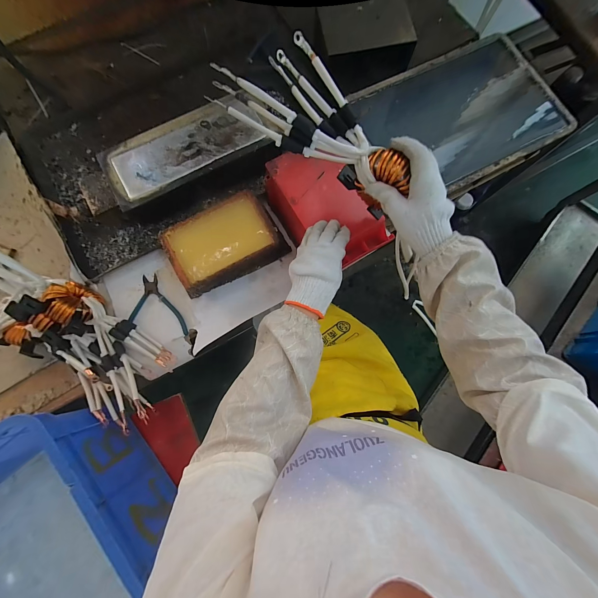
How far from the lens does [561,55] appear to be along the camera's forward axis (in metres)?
1.56

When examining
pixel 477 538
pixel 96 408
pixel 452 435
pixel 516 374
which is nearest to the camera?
pixel 477 538

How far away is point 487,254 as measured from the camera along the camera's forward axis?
0.32 m

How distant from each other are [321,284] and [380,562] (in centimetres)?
28.7

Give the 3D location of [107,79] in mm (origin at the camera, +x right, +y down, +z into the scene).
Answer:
(-486, -558, 683)

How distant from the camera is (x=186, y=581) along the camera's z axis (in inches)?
7.63

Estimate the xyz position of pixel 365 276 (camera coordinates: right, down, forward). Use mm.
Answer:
(344, -116, 1396)

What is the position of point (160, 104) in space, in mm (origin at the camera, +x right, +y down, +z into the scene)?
(-344, -481, 666)

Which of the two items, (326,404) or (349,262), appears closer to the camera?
(326,404)

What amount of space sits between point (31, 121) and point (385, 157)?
2.837 ft

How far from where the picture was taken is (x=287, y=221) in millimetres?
579

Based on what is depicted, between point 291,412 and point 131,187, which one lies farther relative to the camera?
point 131,187

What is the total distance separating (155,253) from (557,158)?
2191 millimetres

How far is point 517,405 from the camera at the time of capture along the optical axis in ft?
0.95

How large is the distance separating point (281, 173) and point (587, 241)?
178.2 centimetres

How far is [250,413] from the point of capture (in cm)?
33.8

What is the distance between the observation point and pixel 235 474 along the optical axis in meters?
0.28

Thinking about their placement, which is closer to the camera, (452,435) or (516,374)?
(516,374)

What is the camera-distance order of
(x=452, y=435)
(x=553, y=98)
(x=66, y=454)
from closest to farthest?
1. (x=66, y=454)
2. (x=553, y=98)
3. (x=452, y=435)

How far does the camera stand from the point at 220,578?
0.20 metres

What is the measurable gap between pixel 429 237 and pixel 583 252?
5.485 ft

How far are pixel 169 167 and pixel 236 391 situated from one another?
1.488ft

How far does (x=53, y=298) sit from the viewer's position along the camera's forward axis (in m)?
0.48
